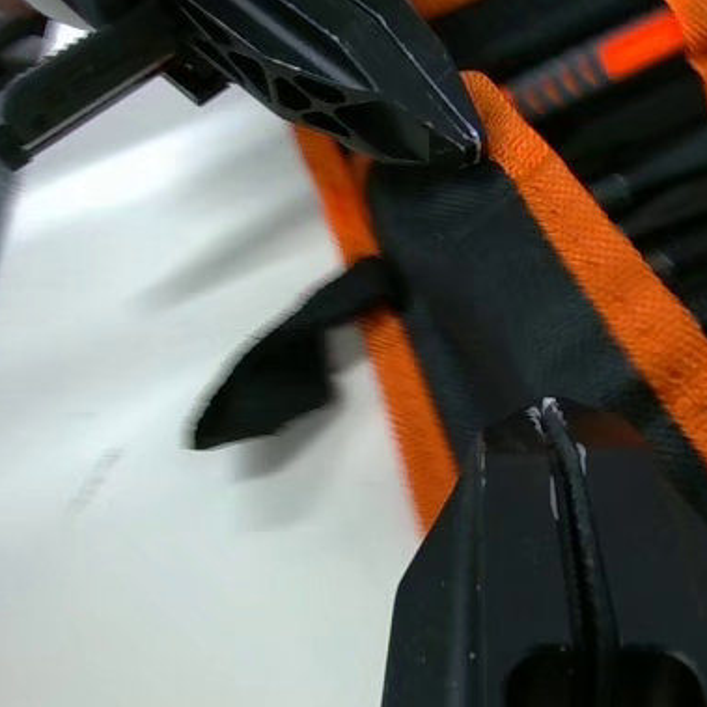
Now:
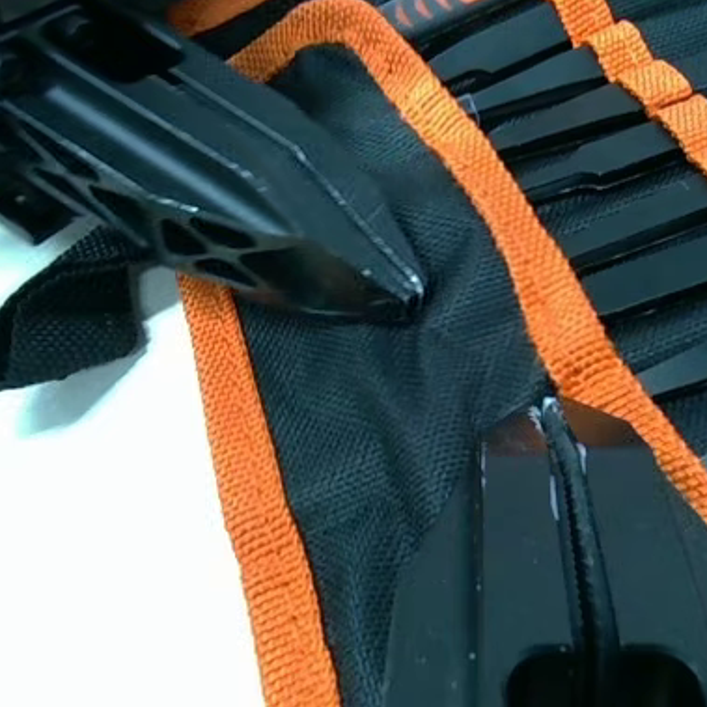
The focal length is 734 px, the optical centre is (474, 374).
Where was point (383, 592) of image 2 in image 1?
hidden
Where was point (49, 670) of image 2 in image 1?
[291, 654]
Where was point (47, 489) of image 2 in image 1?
[284, 505]
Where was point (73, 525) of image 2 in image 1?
[306, 537]
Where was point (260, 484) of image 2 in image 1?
hidden
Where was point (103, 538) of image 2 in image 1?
[331, 550]
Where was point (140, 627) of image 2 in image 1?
[363, 627]
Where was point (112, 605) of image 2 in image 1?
[340, 606]
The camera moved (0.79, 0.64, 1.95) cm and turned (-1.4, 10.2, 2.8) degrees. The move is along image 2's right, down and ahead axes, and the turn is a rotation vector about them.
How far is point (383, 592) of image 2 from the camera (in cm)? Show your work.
Same point in image 1: hidden, so can't triangulate
Depth by eye ≈ 9.6 cm
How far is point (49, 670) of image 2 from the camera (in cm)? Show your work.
Same point in image 1: (291, 654)
Lens distortion: too large to triangulate
Depth by eye ≈ 10.1 cm
